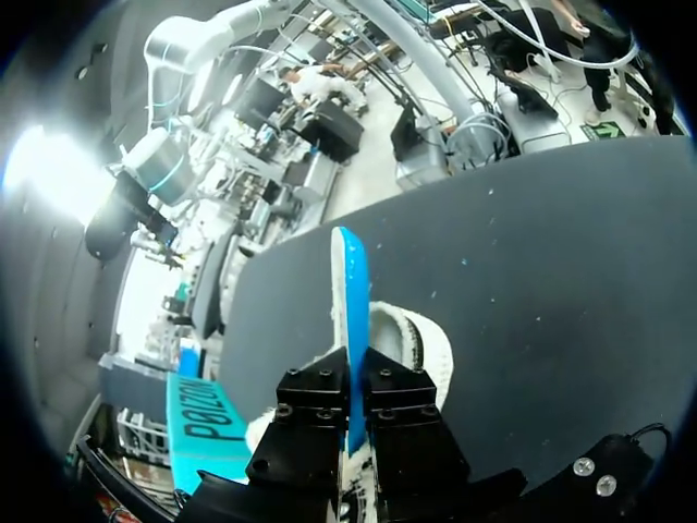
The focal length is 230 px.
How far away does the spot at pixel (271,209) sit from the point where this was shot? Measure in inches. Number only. 90.1
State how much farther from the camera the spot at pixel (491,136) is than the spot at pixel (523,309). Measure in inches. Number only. 22.8
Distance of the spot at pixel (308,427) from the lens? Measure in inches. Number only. 2.4
